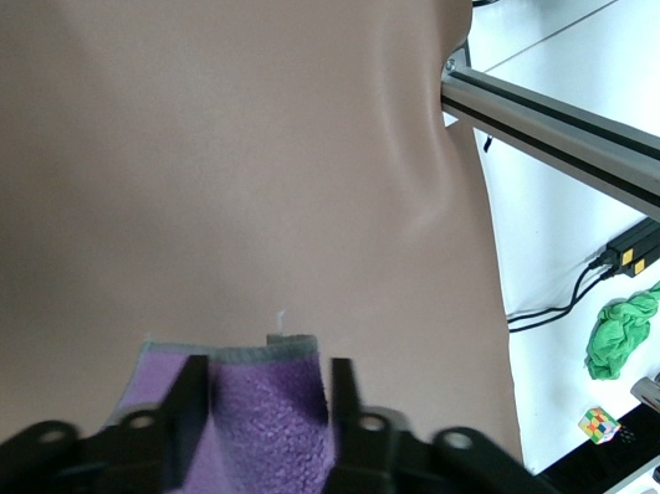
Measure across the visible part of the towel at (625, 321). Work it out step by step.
Actual span ≈ 20.3 cm
Edge pixels: (589, 373), (646, 292)
Span in pixels = √((646 − 589)² + (373 − 292)²) = 99 px
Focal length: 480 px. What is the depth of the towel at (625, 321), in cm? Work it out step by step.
Depth = focal length × actual span / span in pixels = 480 × 20.3 / 99 = 98.4 cm
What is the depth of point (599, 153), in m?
0.36
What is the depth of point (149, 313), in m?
0.52
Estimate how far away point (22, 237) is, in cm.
42.6
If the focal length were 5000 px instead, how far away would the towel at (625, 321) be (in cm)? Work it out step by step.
Depth = focal length × actual span / span in pixels = 5000 × 20.3 / 99 = 1025.3 cm
